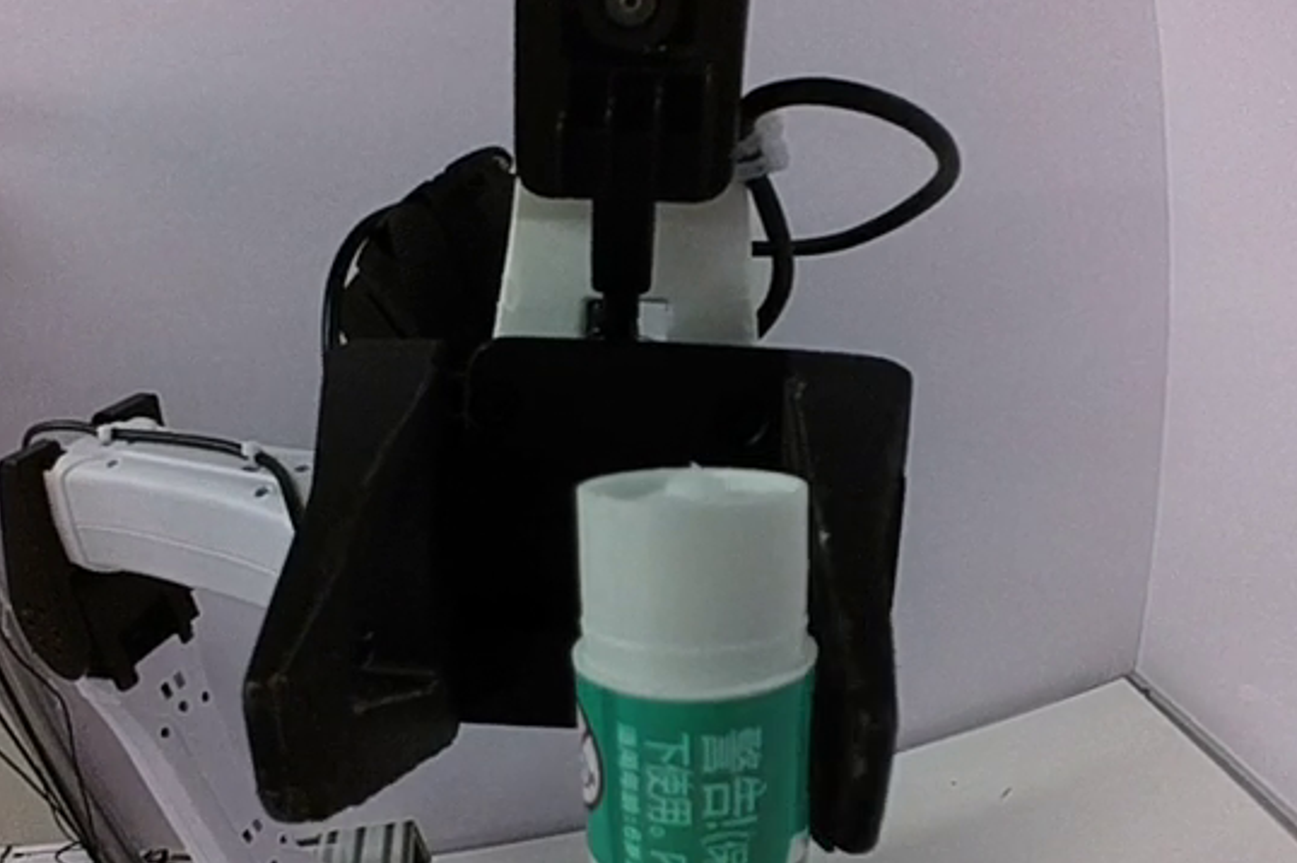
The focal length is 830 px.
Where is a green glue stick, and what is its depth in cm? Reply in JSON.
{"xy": [693, 659], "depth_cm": 6.1}
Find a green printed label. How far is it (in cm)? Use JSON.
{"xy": [693, 787], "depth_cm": 6.3}
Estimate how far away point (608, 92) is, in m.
0.116
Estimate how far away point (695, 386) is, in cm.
13.2
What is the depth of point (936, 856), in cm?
61.8
